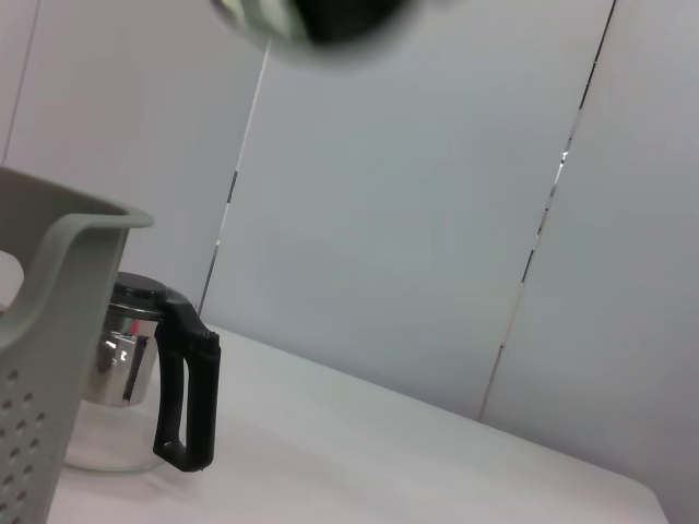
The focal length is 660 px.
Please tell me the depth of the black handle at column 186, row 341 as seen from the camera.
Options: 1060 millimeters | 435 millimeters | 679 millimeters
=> 435 millimeters
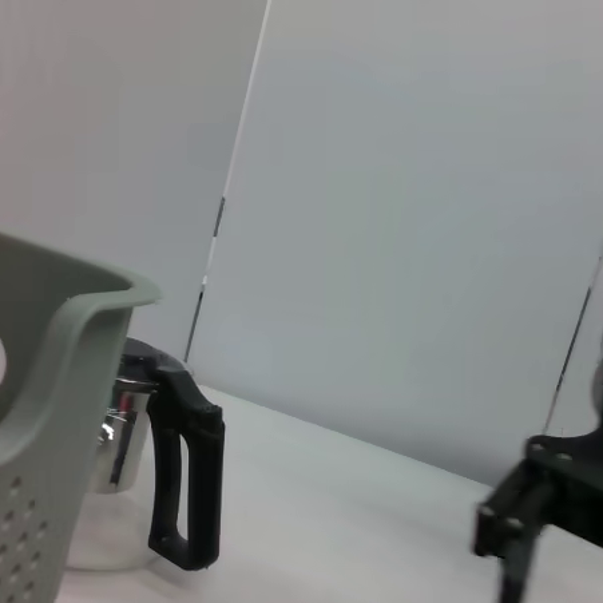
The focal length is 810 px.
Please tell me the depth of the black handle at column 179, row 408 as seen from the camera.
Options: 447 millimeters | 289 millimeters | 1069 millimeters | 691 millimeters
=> 447 millimeters
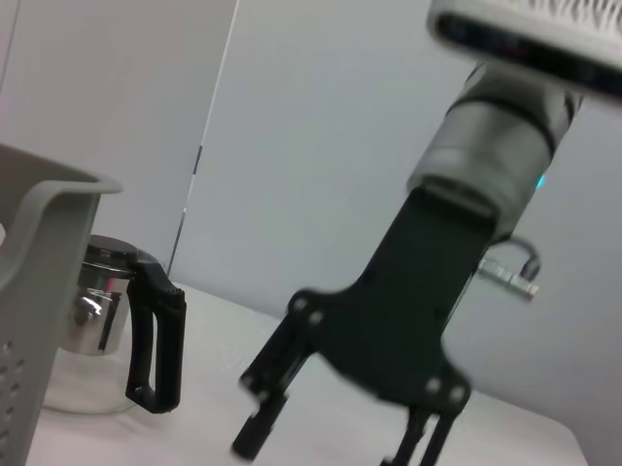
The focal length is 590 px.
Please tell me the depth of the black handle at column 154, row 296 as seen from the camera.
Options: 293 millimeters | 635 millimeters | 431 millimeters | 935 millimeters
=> 431 millimeters
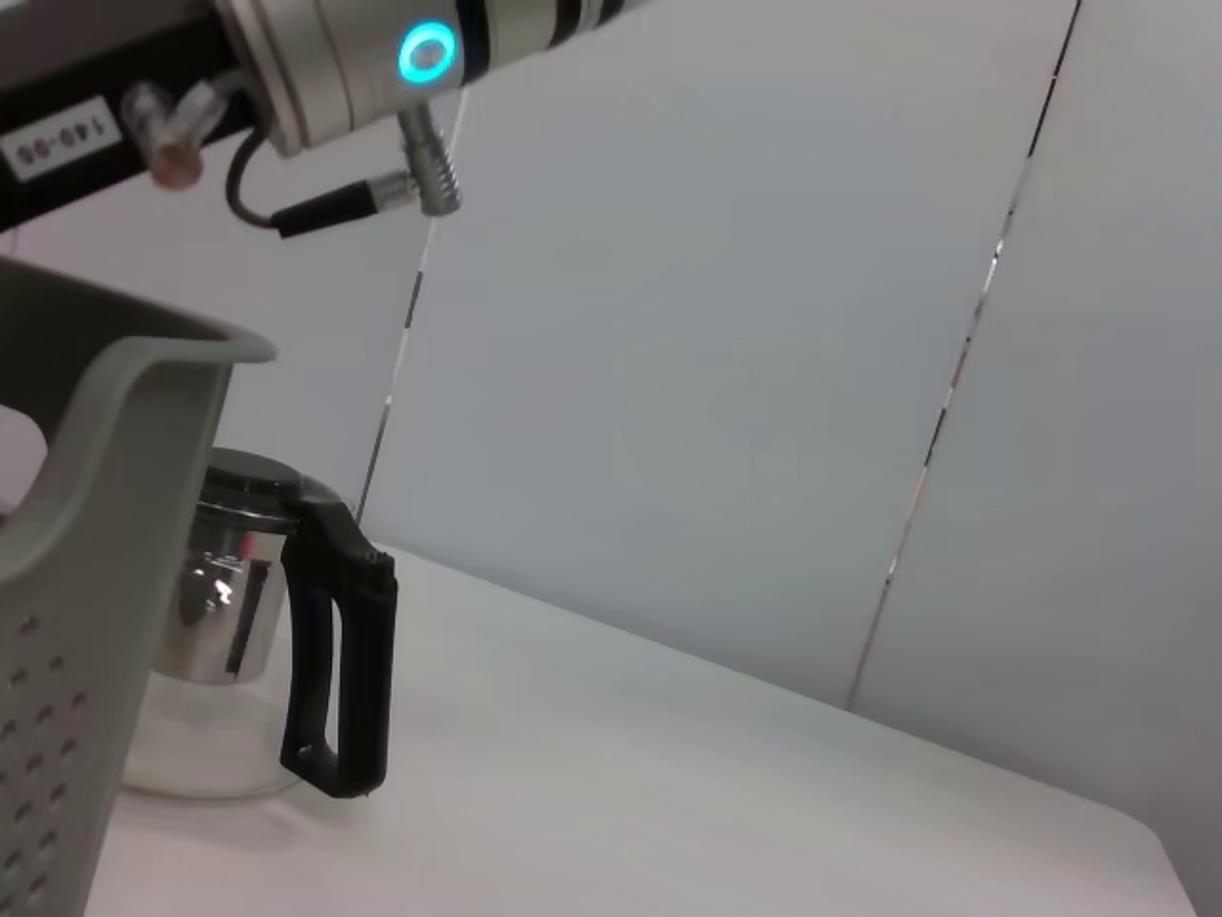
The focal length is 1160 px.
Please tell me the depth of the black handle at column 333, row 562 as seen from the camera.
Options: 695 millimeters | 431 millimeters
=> 431 millimeters
